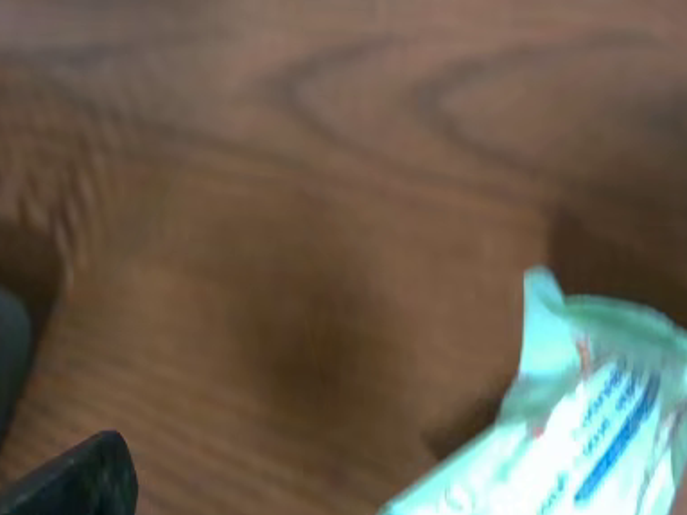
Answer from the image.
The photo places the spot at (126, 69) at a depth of 38 cm.
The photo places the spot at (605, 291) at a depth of 22 cm.
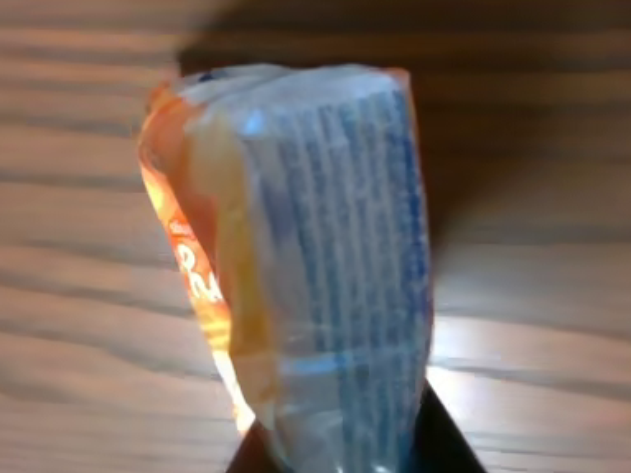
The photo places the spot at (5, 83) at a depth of 10 cm.
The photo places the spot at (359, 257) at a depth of 7 cm.
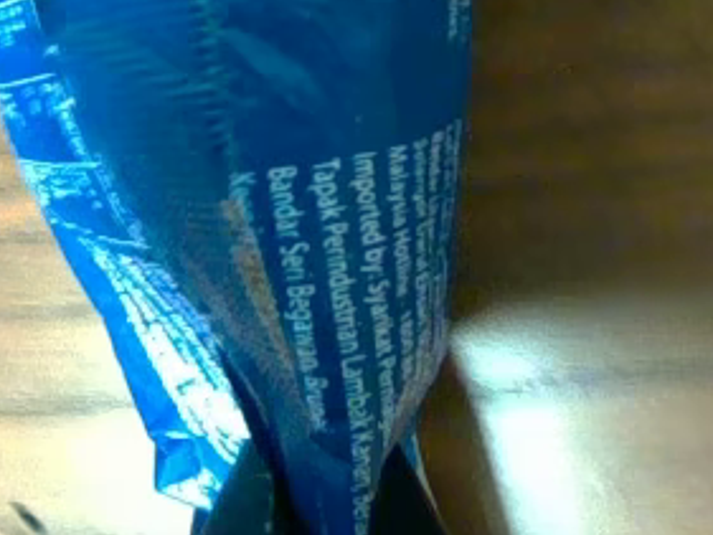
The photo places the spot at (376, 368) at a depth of 7 cm.
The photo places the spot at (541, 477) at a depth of 11 cm.
